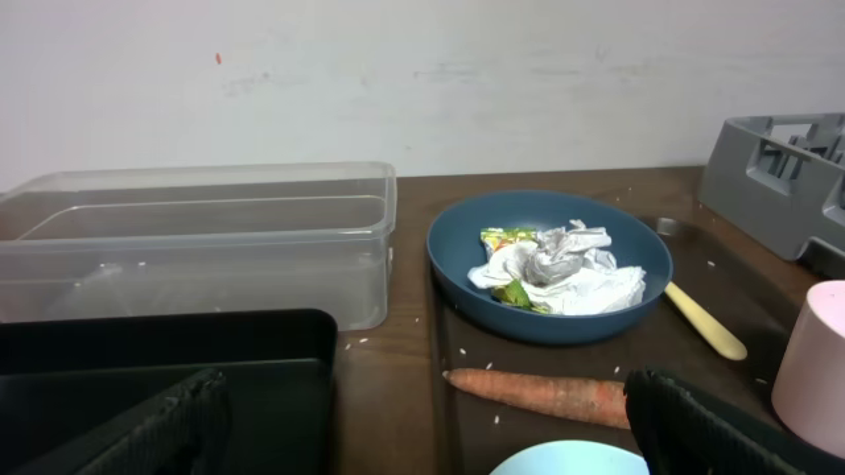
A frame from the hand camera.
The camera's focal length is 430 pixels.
Does the small light blue bowl at pixel (x=564, y=457) come after or before the image centre in a right-to-left scan?
Answer: before
Which of the image's two halves, left or right, should you print if you want the carrot at pixel (x=585, y=400) in the print?
Answer: right
Which side edge, right or left, could the small light blue bowl at pixel (x=564, y=457) reach only after the longer sideways trip?
Answer: left
The yellow spoon at pixel (x=729, y=347) would end up on which side, left or right, if the picture were turned through 180°?
Answer: left
